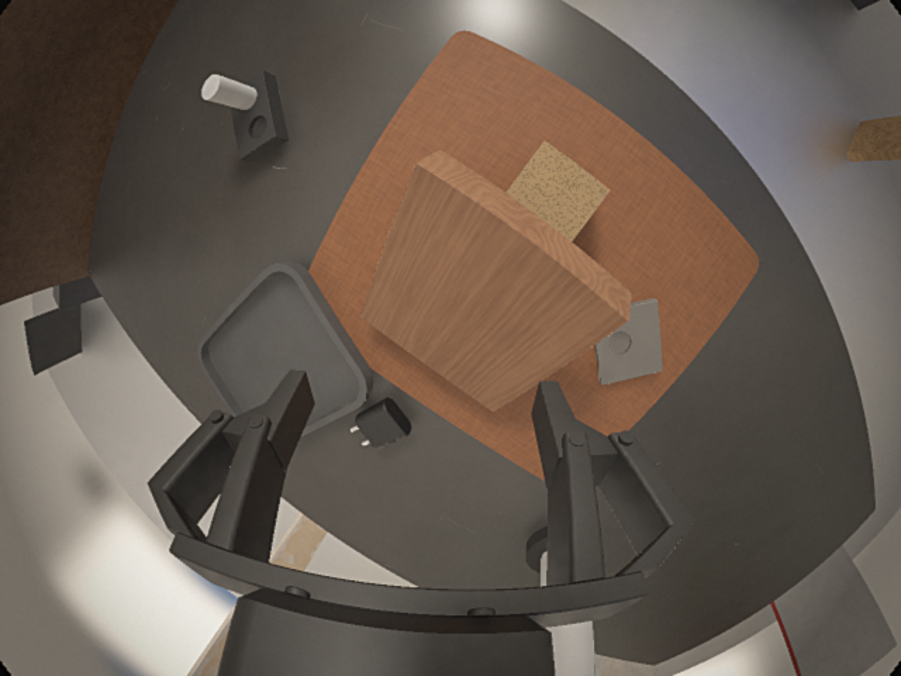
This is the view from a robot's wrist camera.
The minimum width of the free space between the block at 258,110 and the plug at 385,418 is 26 cm.
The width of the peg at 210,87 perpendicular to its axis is 2 cm.
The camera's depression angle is 68 degrees.
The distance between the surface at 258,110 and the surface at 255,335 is 23 cm.
